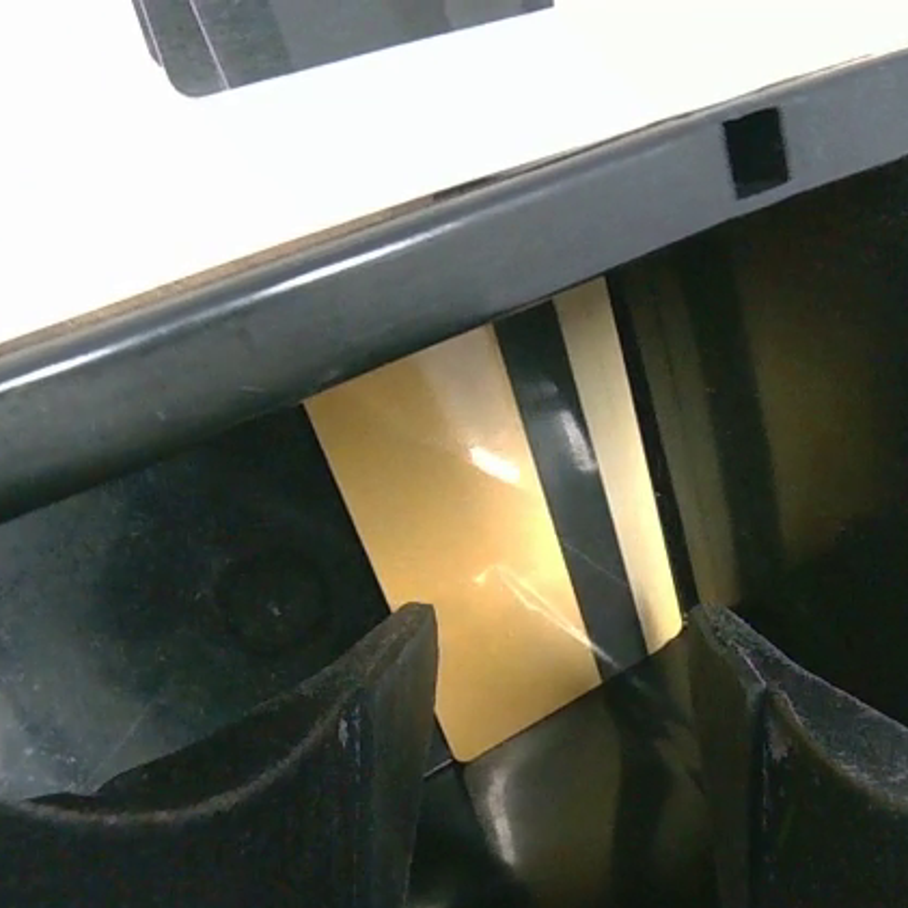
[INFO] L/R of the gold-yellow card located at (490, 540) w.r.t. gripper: Left.
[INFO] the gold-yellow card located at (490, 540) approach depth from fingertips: 1.9 cm.
